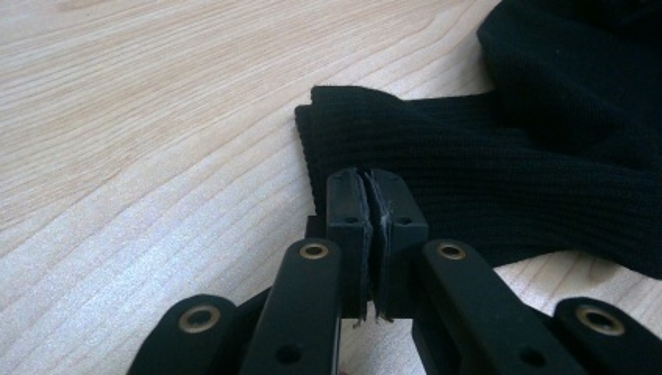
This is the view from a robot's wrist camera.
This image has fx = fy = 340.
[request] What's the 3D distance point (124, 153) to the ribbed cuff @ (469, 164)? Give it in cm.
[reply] approximately 12.4 centimetres
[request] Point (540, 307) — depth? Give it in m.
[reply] approximately 0.116 metres
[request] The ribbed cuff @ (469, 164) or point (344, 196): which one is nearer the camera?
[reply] point (344, 196)
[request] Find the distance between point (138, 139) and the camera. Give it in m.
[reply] approximately 0.129 metres
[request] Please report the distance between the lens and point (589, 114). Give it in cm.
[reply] approximately 13.3 centimetres
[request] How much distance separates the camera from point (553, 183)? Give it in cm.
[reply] approximately 11.1 centimetres
